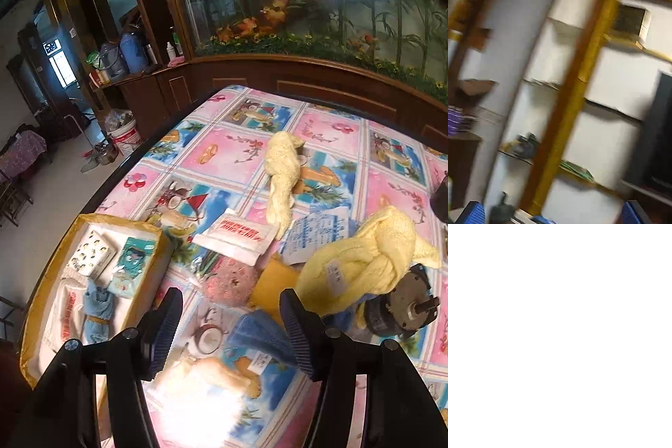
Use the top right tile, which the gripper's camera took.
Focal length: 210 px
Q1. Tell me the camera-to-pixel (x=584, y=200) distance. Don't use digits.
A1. One hundred thirty centimetres.

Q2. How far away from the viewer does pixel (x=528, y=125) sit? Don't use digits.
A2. One hundred fifty-two centimetres.

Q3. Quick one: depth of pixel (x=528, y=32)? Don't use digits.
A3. One hundred seventy-seven centimetres.

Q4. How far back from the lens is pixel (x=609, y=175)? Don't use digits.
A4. One hundred twenty-nine centimetres.

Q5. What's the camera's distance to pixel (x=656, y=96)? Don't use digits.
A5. One hundred ten centimetres.

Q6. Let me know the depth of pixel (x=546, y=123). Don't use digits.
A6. One hundred forty-eight centimetres.

